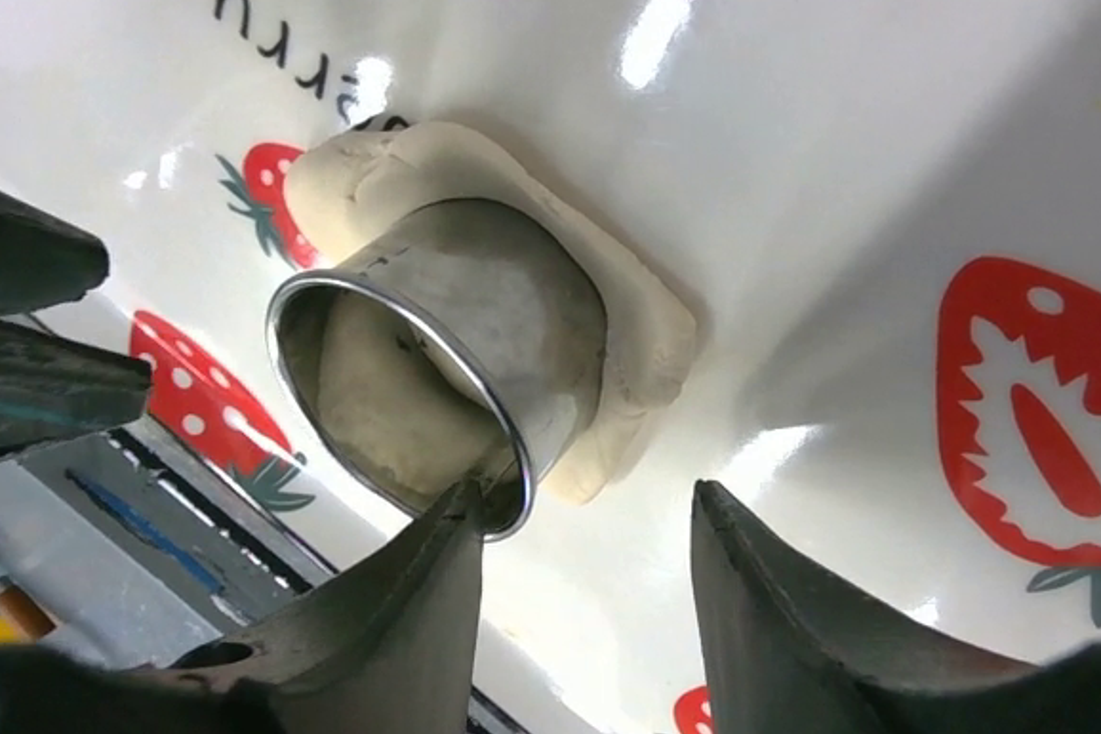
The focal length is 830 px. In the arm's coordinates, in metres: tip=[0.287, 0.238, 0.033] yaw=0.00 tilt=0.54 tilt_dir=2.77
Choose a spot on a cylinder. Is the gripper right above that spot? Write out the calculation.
Cylinder: pixel (440, 336)
Where the gripper would land: (653, 414)
Offset right in the picture ≈ -0.027 m
Offset up in the picture ≈ 0.029 m
Picture right, in the arm's axes = (cos(yaw), sin(yaw)) = (cos(0.00), sin(0.00)) = (1.000, 0.000)
Picture up, in the arm's axes = (-sin(yaw), cos(yaw)) = (0.000, 1.000)
Move = offset right · picture right + offset up · picture up = -0.027 · (1.000, 0.000) + 0.029 · (0.000, 1.000) = (-0.027, 0.029) m
Goal = tip + move = (0.287, 0.238) + (-0.027, 0.029) = (0.260, 0.267) m
Length of the move = √((-0.027)² + 0.029²) = 0.040 m
Lined up (within 0.02 m)? 0.040 ≥ 0.02, so no
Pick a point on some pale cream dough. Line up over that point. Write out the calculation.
Pale cream dough: pixel (372, 174)
Where the gripper would land: (653, 414)
Offset right in the picture ≈ -0.059 m
Offset up in the picture ≈ 0.042 m
Picture right, in the arm's axes = (cos(yaw), sin(yaw)) = (cos(0.00), sin(0.00)) = (1.000, 0.000)
Picture up, in the arm's axes = (-sin(yaw), cos(yaw)) = (0.000, 1.000)
Move = offset right · picture right + offset up · picture up = -0.059 · (1.000, 0.000) + 0.042 · (0.000, 1.000) = (-0.059, 0.042) m
Goal = tip + move = (0.287, 0.238) + (-0.059, 0.042) = (0.228, 0.280) m
Length of the move = √((-0.059)² + 0.042²) = 0.072 m
Lined up before the move (within 0.02 m)? 0.072 ≥ 0.02, so no
